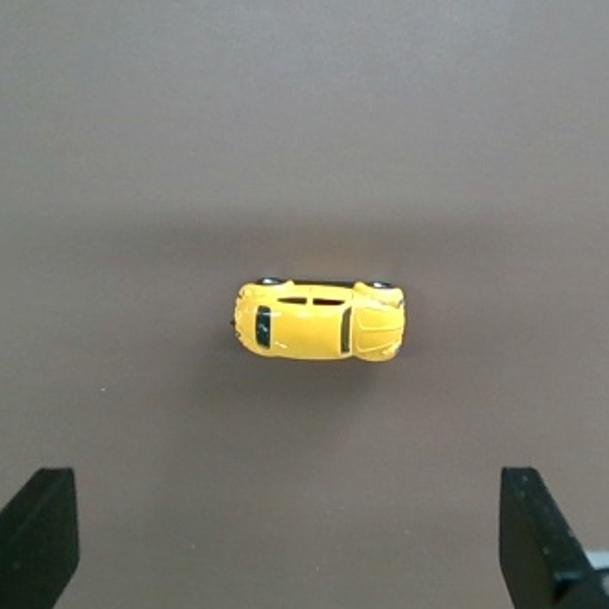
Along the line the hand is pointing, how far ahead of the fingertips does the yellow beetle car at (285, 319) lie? ~25.7 cm
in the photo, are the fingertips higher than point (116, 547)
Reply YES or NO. YES
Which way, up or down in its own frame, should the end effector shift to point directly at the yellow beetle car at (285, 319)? down
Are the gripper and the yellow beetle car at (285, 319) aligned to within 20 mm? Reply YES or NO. NO
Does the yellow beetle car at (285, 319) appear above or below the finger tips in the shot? above
